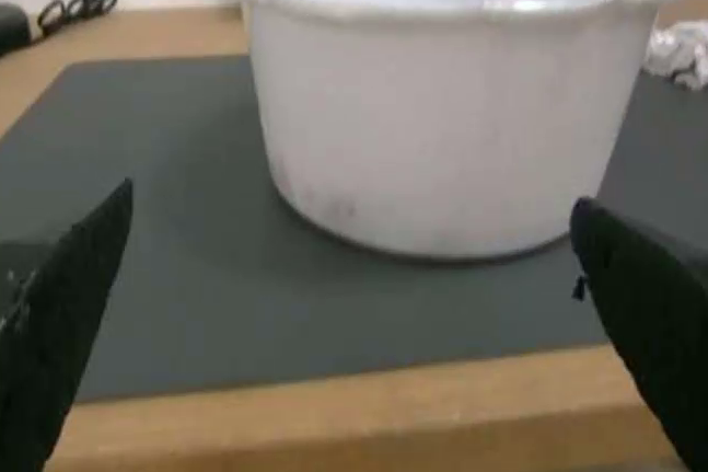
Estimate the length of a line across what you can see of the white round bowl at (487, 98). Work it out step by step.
Actual size: about 17.6 cm
Opposite edges: (257, 94), (627, 101)
Size in the image = sqrt((627 - 257)^2 + (101 - 94)^2) = 370 px
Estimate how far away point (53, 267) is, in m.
0.09
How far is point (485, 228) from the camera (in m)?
0.24
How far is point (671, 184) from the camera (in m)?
0.30
